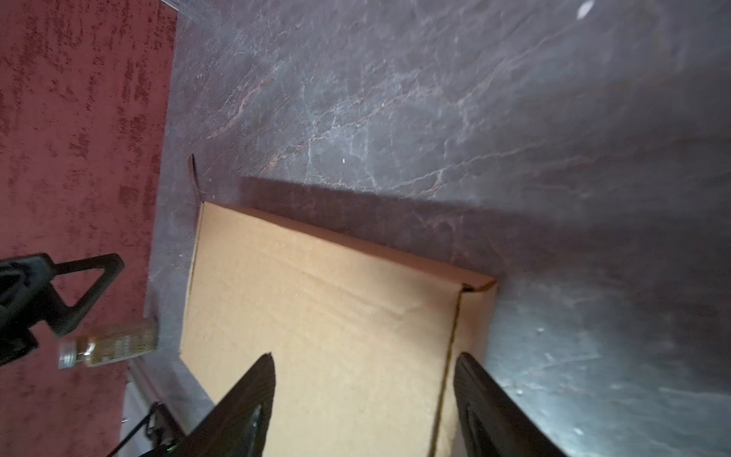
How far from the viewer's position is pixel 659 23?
0.118 meters

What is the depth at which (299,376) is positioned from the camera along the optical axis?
0.556 feet

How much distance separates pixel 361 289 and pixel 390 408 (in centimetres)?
5.7

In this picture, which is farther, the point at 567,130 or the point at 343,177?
the point at 343,177

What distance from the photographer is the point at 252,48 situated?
1.102 ft

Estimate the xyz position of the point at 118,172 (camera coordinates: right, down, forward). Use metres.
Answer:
(-0.498, -0.098, 0.525)

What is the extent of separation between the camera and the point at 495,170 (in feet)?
0.508

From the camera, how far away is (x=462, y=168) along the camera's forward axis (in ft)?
0.546

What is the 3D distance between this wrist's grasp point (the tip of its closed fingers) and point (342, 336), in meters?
0.058

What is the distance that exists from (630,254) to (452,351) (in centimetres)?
9.3

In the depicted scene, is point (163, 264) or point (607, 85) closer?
point (607, 85)

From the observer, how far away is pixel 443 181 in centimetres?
17.4

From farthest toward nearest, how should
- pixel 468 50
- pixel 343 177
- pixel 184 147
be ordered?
1. pixel 184 147
2. pixel 343 177
3. pixel 468 50

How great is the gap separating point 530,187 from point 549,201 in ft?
0.039

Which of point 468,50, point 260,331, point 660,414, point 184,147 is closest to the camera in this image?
point 660,414

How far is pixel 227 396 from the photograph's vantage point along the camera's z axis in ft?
0.238

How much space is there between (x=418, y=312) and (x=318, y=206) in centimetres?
14.8

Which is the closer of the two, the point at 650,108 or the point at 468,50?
the point at 650,108

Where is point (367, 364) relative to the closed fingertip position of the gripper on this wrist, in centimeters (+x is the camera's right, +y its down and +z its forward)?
(0.3, 2.1, 4.4)

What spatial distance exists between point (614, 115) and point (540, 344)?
4.47 inches

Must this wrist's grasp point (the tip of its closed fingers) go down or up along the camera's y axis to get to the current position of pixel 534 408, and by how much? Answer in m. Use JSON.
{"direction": "down", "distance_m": 0.041}

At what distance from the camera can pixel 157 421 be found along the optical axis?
416mm

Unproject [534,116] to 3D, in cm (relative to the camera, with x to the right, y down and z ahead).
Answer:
(9.8, -5.7, 14.5)

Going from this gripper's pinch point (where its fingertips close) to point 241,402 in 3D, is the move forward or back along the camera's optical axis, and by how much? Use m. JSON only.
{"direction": "back", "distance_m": 0.023}

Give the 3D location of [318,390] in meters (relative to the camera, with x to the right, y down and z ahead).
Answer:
(-0.026, 0.096, 0.158)

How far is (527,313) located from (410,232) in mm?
82

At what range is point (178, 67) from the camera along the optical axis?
0.505 metres
